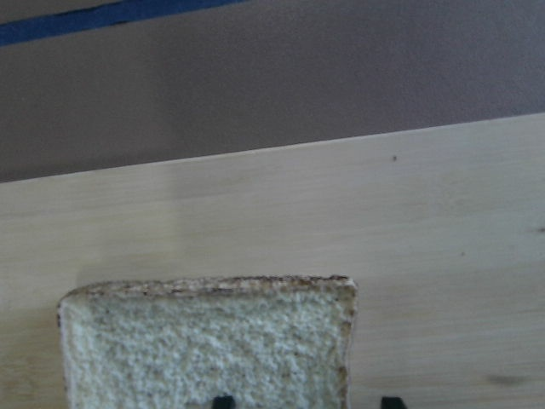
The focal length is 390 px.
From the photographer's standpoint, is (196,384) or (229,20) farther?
(229,20)

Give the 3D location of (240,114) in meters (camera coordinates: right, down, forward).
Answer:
(-0.014, -0.038, 0.171)

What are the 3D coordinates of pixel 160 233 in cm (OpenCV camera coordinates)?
(-4.6, 1.2, 16.0)

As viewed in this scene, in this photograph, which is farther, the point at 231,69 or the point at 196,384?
the point at 231,69

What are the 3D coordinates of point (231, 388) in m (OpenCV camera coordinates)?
(-0.016, 0.069, 0.146)

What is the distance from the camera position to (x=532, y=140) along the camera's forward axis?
149 mm

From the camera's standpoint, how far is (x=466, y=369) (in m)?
0.151

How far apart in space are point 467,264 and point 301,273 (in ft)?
0.208

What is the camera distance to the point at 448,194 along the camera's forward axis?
0.495 ft

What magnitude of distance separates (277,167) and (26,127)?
0.386ft

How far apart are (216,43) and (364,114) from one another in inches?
2.80

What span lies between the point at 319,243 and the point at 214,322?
0.051m

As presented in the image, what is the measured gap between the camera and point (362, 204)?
0.153 metres

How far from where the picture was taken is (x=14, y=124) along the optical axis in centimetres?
17.9

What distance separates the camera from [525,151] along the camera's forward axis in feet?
0.488

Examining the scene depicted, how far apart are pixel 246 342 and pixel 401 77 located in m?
0.124

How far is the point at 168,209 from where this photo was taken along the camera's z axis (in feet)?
0.524

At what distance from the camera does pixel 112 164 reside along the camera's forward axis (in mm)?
176

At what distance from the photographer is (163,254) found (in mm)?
159

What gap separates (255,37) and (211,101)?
0.033 metres

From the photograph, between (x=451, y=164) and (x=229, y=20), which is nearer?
(x=451, y=164)
